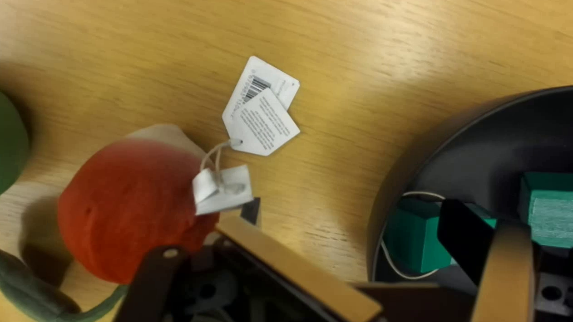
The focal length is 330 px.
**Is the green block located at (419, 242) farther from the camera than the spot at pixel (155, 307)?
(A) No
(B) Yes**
B

